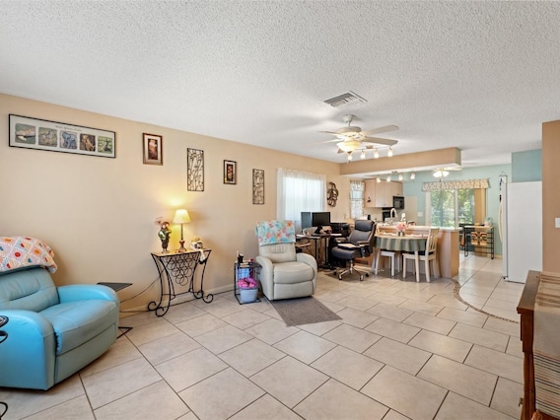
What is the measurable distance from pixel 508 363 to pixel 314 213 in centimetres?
377

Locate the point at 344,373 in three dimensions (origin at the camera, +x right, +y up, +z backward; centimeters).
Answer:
(53, -133, -215)

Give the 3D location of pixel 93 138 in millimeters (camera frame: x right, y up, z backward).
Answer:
(-2238, 855, -3193)

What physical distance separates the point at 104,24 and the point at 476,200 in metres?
8.74

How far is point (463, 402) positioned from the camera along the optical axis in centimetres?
180

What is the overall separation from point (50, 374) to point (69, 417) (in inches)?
15.9

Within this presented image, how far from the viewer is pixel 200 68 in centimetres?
223

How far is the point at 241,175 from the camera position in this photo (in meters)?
4.72

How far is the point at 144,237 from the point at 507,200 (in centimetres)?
607

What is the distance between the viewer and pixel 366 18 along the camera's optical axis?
1612 millimetres

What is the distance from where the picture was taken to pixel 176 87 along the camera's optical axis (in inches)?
101

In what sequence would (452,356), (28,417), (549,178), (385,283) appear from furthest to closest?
1. (385,283)
2. (549,178)
3. (452,356)
4. (28,417)

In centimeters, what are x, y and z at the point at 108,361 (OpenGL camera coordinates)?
(-153, -136, -239)

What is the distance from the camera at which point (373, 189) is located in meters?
7.82

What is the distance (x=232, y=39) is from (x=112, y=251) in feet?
9.39

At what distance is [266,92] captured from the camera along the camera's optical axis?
2.65 meters

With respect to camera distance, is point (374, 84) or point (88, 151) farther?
point (88, 151)

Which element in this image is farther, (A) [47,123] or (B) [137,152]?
(B) [137,152]

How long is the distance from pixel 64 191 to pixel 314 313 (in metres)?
3.27

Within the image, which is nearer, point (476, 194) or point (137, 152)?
point (137, 152)

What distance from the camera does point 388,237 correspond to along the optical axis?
5.10 m

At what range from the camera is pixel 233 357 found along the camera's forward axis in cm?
241

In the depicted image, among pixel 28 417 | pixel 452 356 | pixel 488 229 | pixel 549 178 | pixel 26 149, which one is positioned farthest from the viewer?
pixel 488 229
